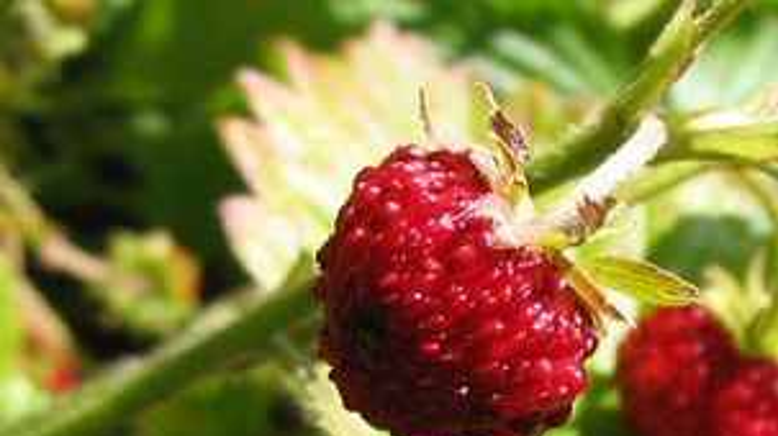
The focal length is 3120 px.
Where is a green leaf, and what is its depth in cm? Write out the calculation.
Location: (329, 137)
Endpoints: (227, 232), (430, 44)
Size in the image = √((430 − 227)² + (232 − 44)²) = 277 px
Physical size ≈ 1.7 cm
Depth = focal length × physical size / size in the image = 3120 × 1.7 / 277 = 19.1 cm
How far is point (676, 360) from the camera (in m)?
0.18
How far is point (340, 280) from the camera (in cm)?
13.8
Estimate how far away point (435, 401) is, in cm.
13.8
